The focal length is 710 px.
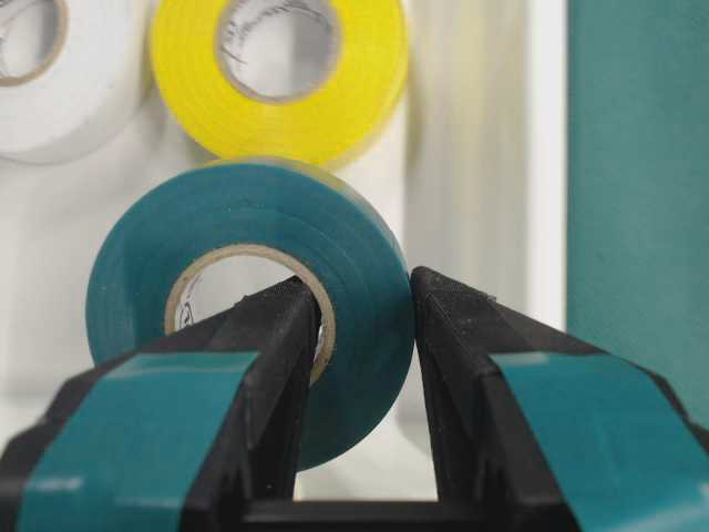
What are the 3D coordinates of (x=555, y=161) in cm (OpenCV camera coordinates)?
(5.2, -2.5, 17.4)

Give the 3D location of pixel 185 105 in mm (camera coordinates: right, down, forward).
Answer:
(-45, -44, 201)

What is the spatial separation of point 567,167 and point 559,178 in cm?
4.1

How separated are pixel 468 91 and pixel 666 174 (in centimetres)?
6.4

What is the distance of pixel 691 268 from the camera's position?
20.7 centimetres

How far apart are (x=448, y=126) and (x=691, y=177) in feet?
0.24

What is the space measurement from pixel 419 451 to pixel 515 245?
7.0 centimetres

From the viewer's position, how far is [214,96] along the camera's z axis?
0.20 metres

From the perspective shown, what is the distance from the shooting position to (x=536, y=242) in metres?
0.17

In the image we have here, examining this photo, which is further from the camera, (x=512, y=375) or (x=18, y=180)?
(x=18, y=180)

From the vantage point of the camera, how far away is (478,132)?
20.8 centimetres

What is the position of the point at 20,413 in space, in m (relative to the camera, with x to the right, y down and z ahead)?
(-0.101, 0.048, 0.220)

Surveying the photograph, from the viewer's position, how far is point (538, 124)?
17.4 centimetres

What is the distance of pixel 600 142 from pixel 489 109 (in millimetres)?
39

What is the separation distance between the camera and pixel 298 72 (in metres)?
0.22

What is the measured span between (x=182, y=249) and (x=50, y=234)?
116mm

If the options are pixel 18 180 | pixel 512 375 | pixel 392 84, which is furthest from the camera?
pixel 18 180

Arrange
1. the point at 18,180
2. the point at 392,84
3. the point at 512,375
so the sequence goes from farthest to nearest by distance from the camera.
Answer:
the point at 18,180, the point at 392,84, the point at 512,375

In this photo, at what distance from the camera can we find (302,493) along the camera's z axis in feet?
0.68

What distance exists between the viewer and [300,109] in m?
0.20

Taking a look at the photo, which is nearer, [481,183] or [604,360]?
[604,360]

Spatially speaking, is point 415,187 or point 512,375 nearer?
point 512,375

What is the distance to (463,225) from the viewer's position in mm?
212
